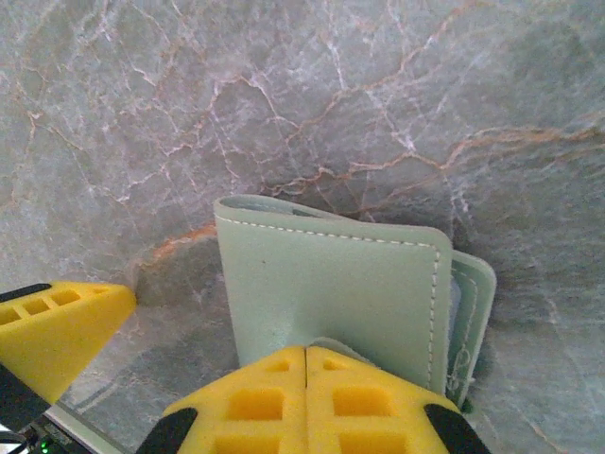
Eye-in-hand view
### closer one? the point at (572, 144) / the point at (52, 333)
the point at (572, 144)

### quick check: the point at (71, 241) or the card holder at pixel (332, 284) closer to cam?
the card holder at pixel (332, 284)

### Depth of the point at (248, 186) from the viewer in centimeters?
12.3 centimeters

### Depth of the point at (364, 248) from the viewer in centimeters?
8.4 centimeters

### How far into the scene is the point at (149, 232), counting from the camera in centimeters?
16.4 centimeters

